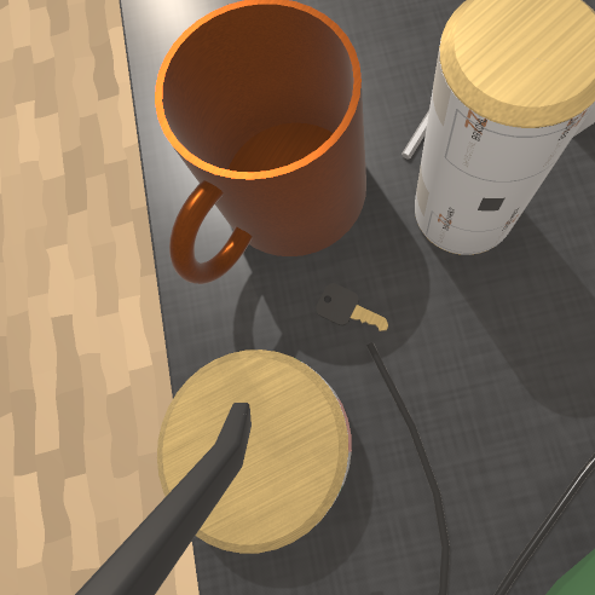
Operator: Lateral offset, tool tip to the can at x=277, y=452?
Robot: 5 cm to the left
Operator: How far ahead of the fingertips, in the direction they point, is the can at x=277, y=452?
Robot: approx. 5 cm
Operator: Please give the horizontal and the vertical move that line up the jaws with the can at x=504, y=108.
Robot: 2 cm to the right / 8 cm up
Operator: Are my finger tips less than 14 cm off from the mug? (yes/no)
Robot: no
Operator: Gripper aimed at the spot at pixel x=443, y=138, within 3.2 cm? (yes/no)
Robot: no
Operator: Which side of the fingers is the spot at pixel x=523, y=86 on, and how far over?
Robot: 3 cm to the right
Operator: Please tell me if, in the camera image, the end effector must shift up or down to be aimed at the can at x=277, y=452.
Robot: down
